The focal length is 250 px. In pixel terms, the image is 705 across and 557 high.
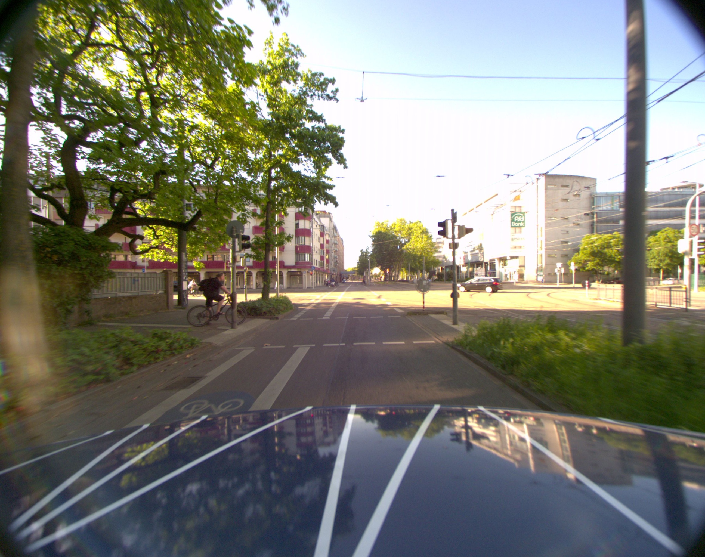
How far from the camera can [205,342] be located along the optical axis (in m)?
6.73

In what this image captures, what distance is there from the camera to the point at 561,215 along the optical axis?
5703 cm

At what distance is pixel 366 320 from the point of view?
9.78 m

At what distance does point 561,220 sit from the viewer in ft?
187

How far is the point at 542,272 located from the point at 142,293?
234 feet

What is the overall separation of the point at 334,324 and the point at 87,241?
7.86 metres

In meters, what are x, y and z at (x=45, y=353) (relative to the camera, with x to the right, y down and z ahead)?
(-4.60, 1.08, 3.68)

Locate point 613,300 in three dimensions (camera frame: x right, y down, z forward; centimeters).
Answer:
(1462, 105, 1393)

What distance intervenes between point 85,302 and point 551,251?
73.3m

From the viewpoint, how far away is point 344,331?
25.6 feet

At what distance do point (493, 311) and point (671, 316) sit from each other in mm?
6202

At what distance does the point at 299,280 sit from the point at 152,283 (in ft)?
119

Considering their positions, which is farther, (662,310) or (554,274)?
(554,274)

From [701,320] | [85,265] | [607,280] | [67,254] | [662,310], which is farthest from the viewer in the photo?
[607,280]

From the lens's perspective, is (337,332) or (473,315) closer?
(337,332)

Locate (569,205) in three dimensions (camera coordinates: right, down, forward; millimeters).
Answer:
(49902, -17565, 57257)

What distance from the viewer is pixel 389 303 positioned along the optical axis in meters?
15.6

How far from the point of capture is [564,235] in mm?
57139

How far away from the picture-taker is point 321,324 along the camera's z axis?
9.24 meters

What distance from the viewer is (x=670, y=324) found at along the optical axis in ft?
27.6

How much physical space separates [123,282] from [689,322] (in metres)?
20.5

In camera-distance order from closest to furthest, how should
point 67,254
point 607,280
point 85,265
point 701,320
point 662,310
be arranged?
point 67,254, point 85,265, point 701,320, point 662,310, point 607,280

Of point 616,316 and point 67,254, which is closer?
point 67,254
